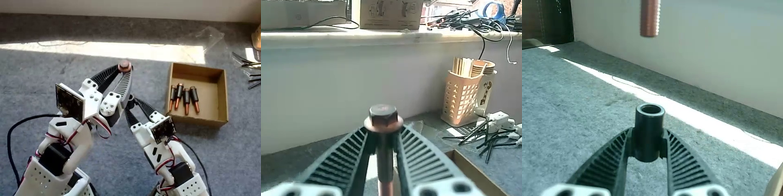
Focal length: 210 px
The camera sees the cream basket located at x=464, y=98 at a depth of 598 mm.
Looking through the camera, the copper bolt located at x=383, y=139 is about 117 mm away.
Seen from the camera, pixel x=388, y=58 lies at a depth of 546 mm.
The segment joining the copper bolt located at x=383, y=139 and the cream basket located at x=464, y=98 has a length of 527 mm.
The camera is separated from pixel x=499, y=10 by 757 mm.
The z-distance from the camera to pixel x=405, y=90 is 620 mm.
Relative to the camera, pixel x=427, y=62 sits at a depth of 627 mm.
